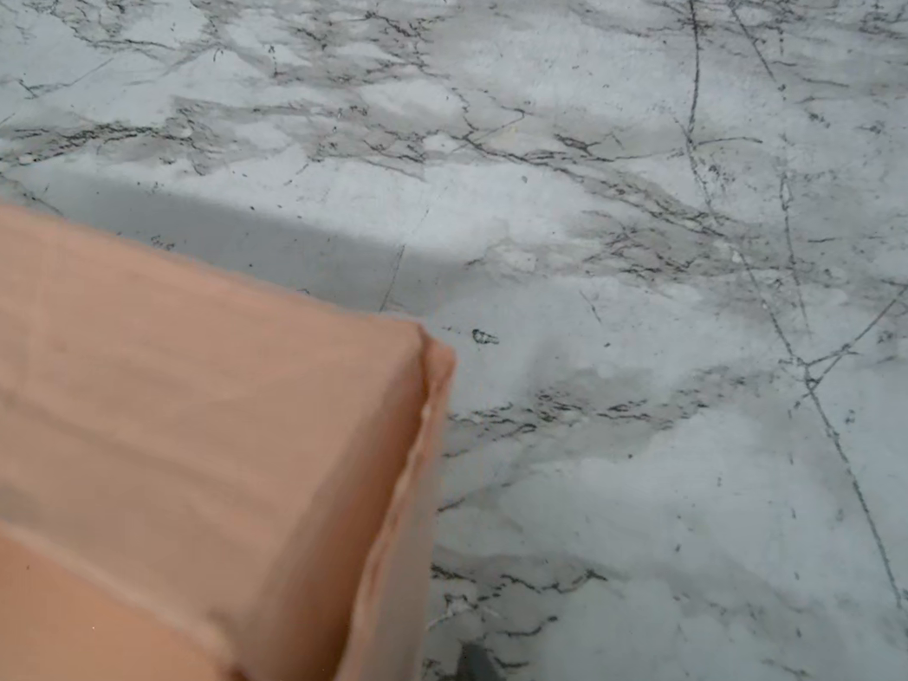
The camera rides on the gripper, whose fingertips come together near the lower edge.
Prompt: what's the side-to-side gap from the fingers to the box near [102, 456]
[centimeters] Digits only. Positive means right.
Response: -3.2

